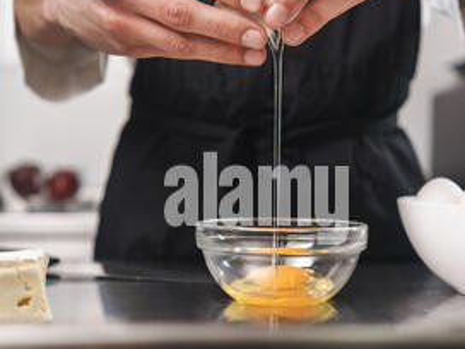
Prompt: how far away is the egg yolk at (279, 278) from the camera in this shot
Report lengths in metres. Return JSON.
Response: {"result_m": 0.948}

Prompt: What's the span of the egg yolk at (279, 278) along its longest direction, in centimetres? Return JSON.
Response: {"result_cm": 4.7}

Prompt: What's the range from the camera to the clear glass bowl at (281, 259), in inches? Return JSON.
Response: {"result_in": 37.4}

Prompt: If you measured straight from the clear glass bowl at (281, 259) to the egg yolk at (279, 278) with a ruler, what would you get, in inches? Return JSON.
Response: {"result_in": 0.6}

